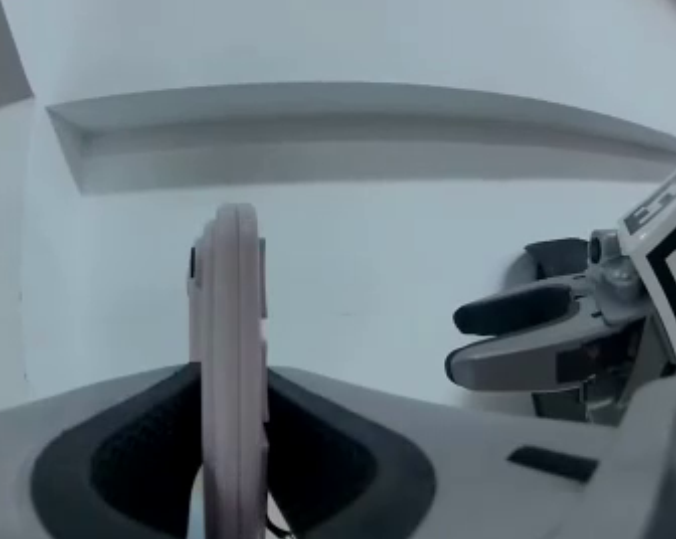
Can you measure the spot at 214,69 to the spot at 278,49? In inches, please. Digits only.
5.0
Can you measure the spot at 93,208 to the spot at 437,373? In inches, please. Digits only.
34.4
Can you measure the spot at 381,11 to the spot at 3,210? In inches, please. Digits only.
33.0
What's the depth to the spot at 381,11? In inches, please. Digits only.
20.5
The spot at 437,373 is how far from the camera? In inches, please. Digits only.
29.4
